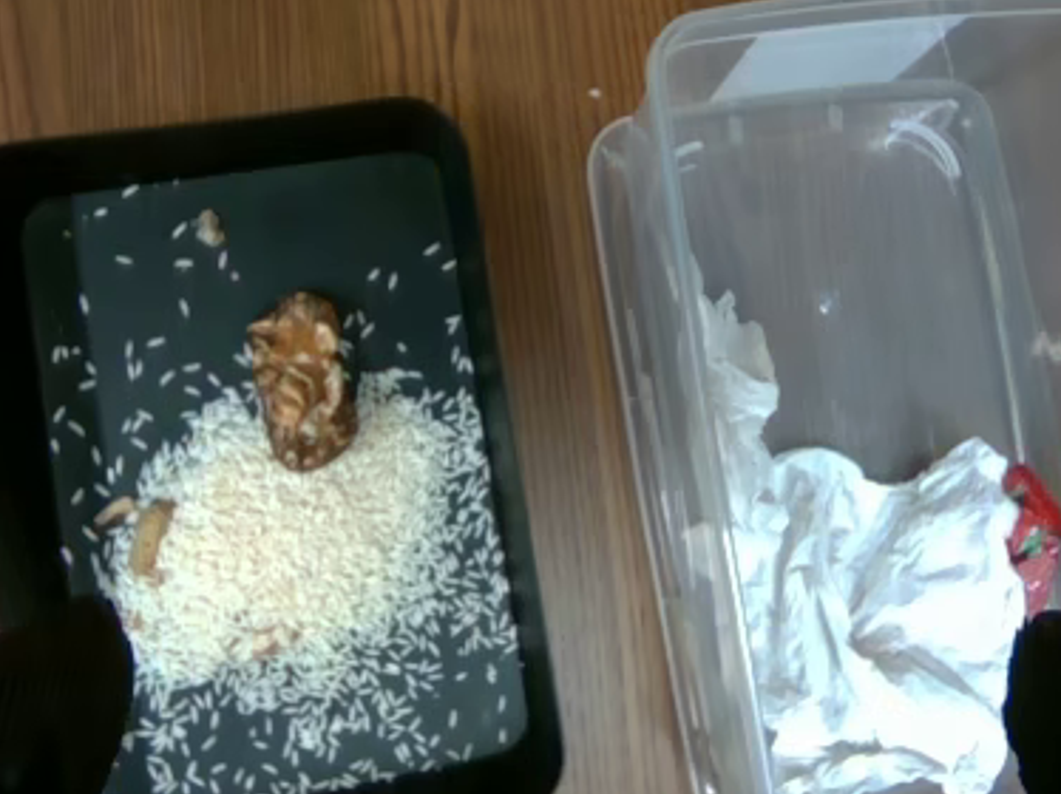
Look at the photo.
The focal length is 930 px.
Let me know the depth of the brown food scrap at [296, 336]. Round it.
14 in or so.

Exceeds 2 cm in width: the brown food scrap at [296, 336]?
yes

